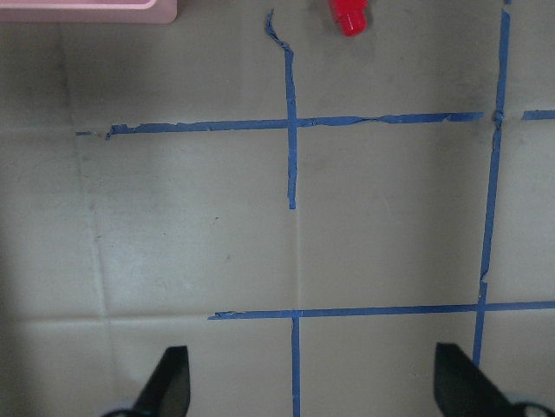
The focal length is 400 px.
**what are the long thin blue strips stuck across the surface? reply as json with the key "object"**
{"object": "tape"}

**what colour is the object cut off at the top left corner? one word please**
pink

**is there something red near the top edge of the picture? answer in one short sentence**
yes, there's a small red object at the top.

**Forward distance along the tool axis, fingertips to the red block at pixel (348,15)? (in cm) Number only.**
27.8

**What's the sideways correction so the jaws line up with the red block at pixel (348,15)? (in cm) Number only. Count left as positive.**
-5.7

